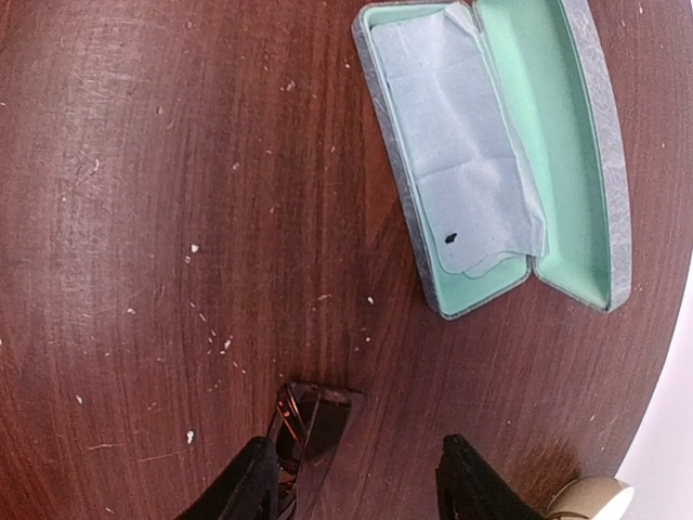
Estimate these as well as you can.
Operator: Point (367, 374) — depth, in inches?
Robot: 7.7 in.
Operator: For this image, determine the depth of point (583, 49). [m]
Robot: 0.104 m.
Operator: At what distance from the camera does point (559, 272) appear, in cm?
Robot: 17.3 cm.
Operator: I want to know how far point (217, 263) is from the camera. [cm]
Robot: 16.0 cm.
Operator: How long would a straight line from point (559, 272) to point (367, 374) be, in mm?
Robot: 118 mm.
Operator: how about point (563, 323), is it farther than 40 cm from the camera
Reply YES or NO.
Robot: NO.
